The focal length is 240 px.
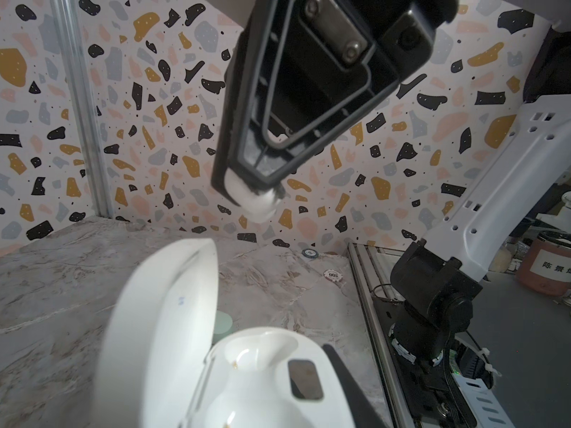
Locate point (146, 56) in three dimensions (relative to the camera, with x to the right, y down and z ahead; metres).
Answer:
(-0.339, -0.354, 0.569)

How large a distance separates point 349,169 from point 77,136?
0.713m

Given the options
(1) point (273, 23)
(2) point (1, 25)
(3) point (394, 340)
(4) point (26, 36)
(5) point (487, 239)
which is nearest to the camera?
(1) point (273, 23)

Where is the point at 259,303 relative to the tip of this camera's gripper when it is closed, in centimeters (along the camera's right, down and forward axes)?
(-3.9, 9.4, 32.3)

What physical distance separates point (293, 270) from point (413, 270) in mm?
254

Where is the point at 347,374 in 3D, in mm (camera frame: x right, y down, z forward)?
(19, 49, 76)

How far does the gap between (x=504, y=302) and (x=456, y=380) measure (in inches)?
10.93

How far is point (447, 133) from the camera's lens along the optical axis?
1.919 feet

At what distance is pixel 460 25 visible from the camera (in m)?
0.520

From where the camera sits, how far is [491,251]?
294 mm

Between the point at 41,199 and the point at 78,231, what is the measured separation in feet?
0.331

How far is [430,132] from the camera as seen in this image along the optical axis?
0.586 meters

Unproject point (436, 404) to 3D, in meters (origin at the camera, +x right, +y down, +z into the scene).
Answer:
(0.179, 0.213, 0.288)

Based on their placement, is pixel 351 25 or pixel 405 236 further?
pixel 405 236

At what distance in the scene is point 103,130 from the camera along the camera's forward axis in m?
0.627

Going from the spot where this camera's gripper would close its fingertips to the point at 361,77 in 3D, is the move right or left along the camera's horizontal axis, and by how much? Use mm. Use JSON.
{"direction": "right", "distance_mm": 39}

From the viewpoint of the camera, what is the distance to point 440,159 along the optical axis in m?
0.604

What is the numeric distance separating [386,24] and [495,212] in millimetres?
272

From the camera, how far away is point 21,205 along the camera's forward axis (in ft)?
1.577

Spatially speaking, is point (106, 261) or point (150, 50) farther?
point (150, 50)

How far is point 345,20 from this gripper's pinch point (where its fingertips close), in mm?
129

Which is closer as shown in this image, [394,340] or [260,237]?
[394,340]

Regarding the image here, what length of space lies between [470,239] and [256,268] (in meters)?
0.362

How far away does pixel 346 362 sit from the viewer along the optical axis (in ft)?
0.280

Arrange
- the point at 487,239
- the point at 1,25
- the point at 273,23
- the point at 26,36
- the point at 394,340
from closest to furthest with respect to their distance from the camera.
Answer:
1. the point at 273,23
2. the point at 487,239
3. the point at 394,340
4. the point at 1,25
5. the point at 26,36

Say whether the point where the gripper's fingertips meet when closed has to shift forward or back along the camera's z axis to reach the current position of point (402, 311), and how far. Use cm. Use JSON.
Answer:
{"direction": "forward", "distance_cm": 26.2}

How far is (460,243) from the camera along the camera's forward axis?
0.296 m
